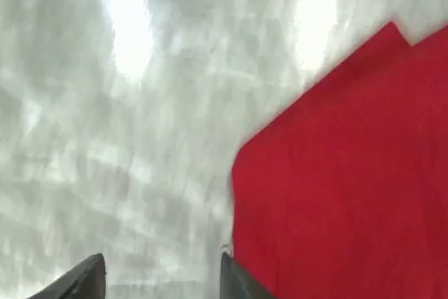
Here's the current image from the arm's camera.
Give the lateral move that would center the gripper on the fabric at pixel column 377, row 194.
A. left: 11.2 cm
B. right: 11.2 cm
B
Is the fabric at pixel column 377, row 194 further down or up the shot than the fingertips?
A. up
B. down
A
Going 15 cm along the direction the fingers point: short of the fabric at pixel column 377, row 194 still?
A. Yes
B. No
B
